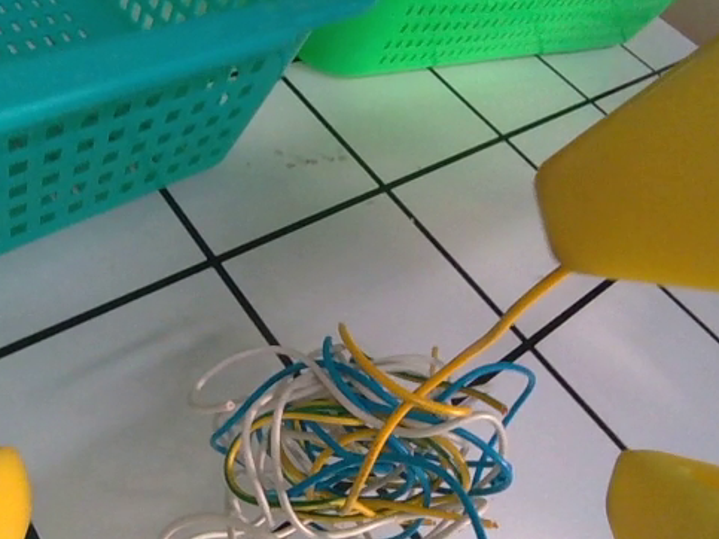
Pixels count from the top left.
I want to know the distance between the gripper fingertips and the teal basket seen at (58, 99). Approx. 10 centimeters
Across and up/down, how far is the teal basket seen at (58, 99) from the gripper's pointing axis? 6 centimeters left, 5 centimeters up
